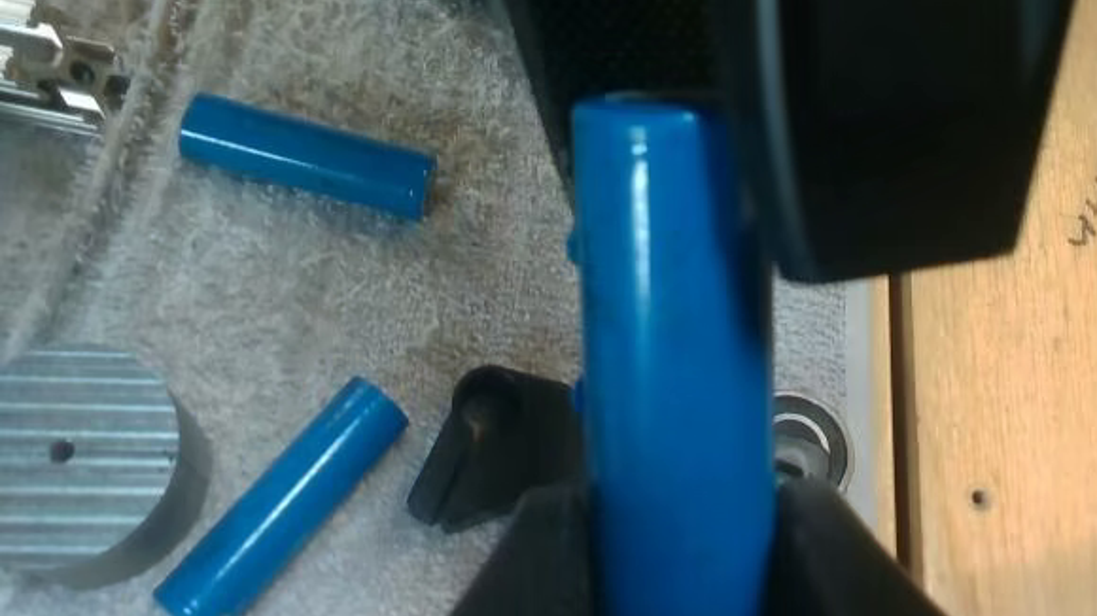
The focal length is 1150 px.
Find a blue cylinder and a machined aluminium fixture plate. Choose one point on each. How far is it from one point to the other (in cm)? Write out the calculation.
Blue cylinder: at (233, 564), depth ≈ 25.4 cm
Machined aluminium fixture plate: at (103, 456), depth ≈ 24.9 cm
Gap across the image ≈ 3.6 cm
Depth gap = 25.4 - 24.9 = 0.5 cm
Total distance = √(gap across the image² + depth gap²) = √(3.6² + 0.5²) = 3.6 cm
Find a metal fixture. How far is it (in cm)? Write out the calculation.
Pixel: (65, 82)
Edges: (44, 126), (68, 21)
Apparent size = √((68 - 44)² + (126 - 21)²) = 108 px
Physical size ≈ 3.0 cm
Distance from the camera = focal length · physical size / apparent size = 1150 · 3.0 / 108 = 31.9 cm
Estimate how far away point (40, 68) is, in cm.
30.1
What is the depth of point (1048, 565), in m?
0.292
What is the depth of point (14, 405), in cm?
25.1
